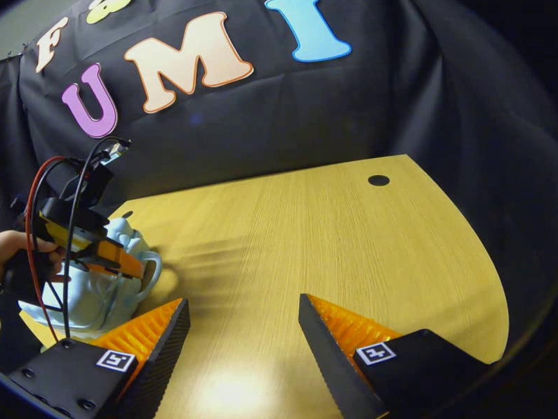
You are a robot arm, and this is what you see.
Taking depth into account, what's the distance between the wooden table at pixel column 326, row 242 and the point at column 154, row 321? 34.5 centimetres
How much distance separates the camera from the wooden table at pixel column 326, row 242? 40.8 centimetres
How far away from the viewer does the point at column 81, row 80 sit? 44.0 centimetres
Let me know the depth of the point at column 193, row 83. 52.5 centimetres
When you look at this picture and think about how far things are from the camera, which would you say is nearer, the point at column 402, row 251 or the point at column 266, row 252? the point at column 402, row 251
how far away is the point at column 321, row 356 from the camera in this shot 9.5 centimetres
Please tell me whether the point at column 154, row 321 or the point at column 353, row 176 is farther from the camera. the point at column 353, row 176
How distant is the point at column 402, row 251 from the point at column 353, row 176? 30.6 centimetres
